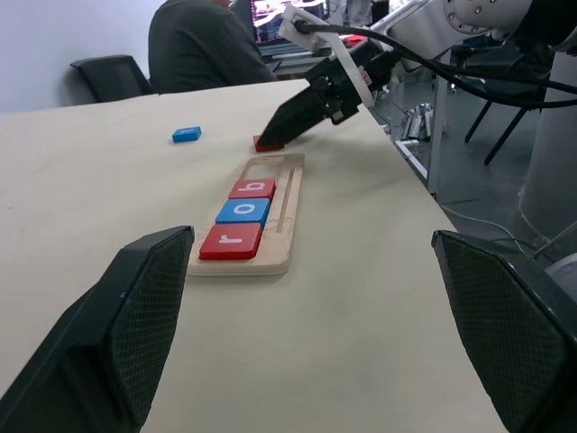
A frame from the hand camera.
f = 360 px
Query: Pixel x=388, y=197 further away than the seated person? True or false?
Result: False.
